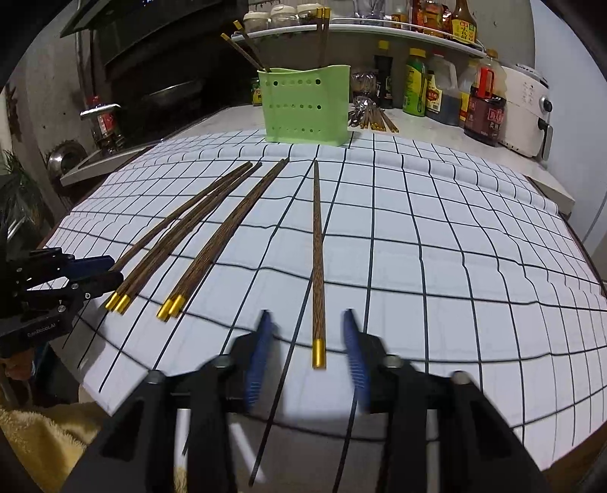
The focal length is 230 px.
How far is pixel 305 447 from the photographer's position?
3.39 inches

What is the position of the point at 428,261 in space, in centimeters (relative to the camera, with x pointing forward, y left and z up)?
(16.3, -9.4, -0.2)

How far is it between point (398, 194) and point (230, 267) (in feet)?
0.612

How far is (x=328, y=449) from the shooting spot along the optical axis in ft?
0.279

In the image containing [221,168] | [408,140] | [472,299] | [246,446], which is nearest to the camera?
[246,446]

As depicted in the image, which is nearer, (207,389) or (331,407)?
(207,389)

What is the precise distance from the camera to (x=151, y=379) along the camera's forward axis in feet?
0.201

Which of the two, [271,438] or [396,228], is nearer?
[271,438]

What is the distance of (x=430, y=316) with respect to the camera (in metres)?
0.132

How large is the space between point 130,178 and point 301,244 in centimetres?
38.6

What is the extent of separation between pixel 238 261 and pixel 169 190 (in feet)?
0.640

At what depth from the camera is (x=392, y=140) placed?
368 millimetres

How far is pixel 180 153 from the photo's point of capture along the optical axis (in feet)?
1.159

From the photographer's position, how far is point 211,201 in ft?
0.778

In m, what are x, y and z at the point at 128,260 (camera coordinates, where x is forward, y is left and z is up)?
(0.179, 0.173, -0.002)

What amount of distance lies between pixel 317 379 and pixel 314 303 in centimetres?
4.7

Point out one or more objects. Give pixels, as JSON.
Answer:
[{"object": "white appliance", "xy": [525, 109]}]

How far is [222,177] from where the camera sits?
268 mm
